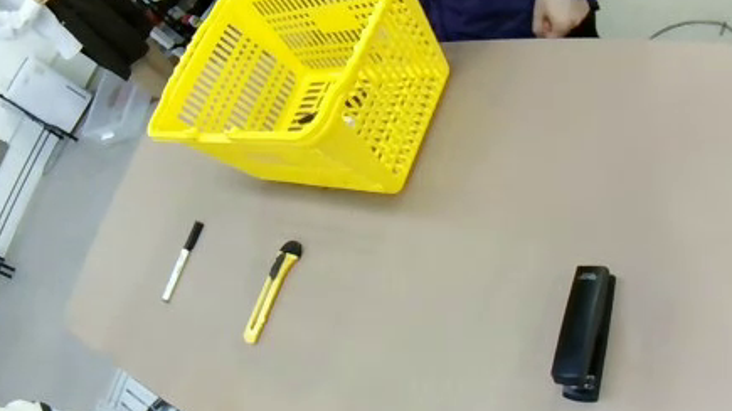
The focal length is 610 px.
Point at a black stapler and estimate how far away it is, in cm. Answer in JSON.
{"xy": [586, 320], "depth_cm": 50.5}
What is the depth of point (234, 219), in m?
0.89
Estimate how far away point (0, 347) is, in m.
3.32
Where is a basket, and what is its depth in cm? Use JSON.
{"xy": [310, 80], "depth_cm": 90.9}
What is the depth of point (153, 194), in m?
1.06
